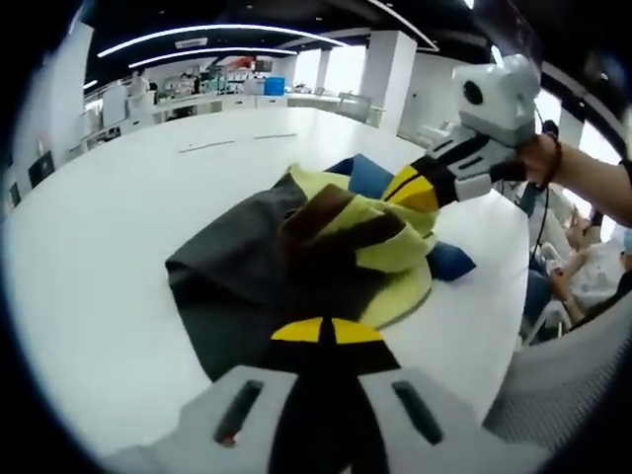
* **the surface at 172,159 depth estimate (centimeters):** 31.2
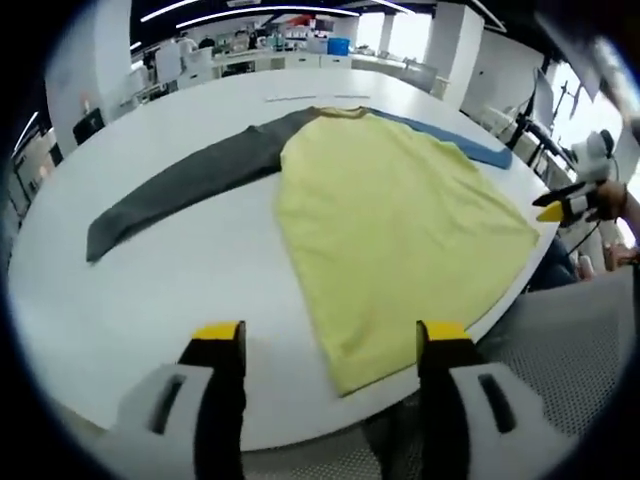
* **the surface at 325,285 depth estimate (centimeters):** 16.3
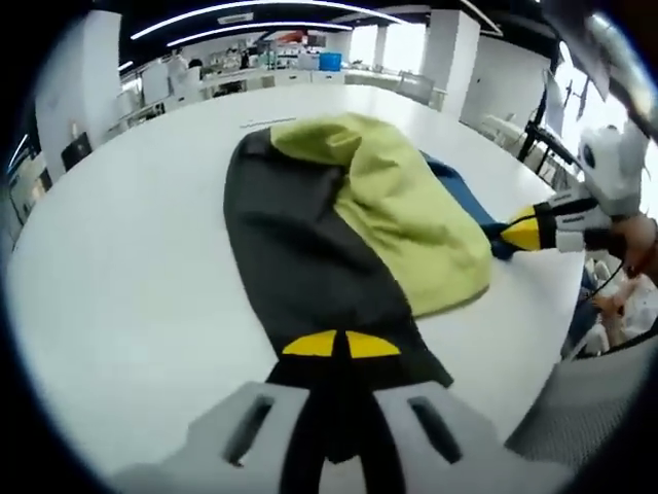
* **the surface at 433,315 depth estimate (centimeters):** 14.3
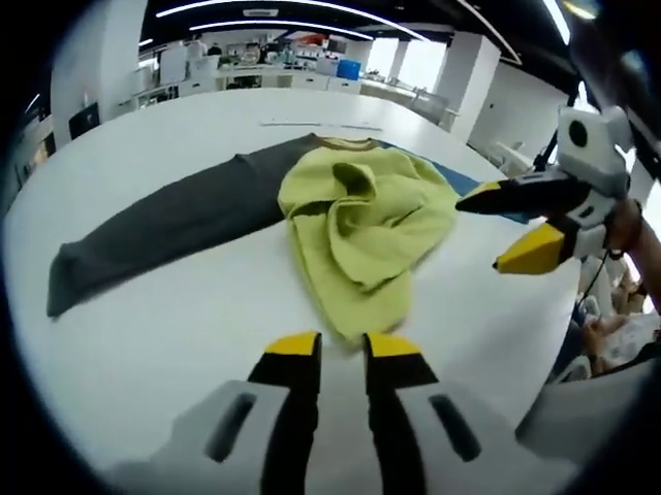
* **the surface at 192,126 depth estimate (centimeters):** 34.6
